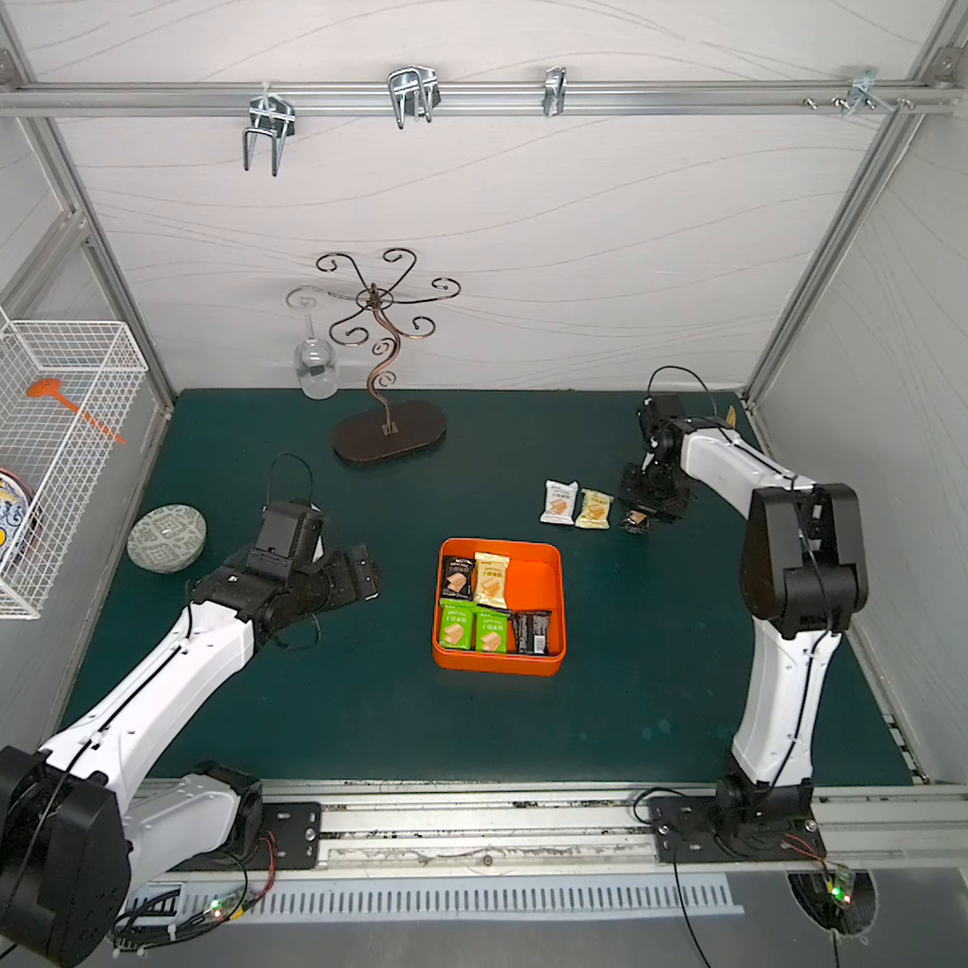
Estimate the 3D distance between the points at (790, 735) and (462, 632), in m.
0.418
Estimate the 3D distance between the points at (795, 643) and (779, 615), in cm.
4.2
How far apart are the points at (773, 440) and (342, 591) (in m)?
0.934
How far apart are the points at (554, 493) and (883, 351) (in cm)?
53.4
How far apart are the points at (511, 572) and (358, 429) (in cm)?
39.9
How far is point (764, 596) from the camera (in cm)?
58.0
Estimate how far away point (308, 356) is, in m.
0.954
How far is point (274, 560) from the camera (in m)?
0.644
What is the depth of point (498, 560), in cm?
98.7
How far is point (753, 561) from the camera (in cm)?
59.8
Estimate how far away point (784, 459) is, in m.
1.180
